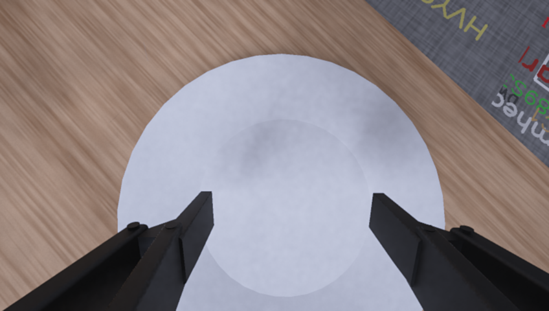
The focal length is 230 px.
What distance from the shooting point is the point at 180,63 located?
0.197 m

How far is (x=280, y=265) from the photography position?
0.559ft

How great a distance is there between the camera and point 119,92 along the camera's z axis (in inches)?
7.41

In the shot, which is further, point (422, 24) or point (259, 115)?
point (422, 24)

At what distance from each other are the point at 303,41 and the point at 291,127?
0.271 feet

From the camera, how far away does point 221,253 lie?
0.169 metres

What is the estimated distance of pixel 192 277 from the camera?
0.523 ft

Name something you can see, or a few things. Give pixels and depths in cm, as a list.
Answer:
- plate (284,185): 18.1 cm

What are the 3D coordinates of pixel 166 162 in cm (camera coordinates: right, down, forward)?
(-7.8, 0.5, 16.9)

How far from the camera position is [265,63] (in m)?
0.184

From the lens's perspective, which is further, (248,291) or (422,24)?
(422,24)

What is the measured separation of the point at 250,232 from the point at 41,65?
21.3 cm

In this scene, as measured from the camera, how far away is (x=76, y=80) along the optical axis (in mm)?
187

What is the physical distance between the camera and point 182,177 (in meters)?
0.172

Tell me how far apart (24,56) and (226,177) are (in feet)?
0.624

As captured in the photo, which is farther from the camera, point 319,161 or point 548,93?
point 548,93

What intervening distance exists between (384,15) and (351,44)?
0.163 feet

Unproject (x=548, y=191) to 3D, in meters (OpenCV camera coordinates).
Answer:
(0.234, 0.031, 0.201)
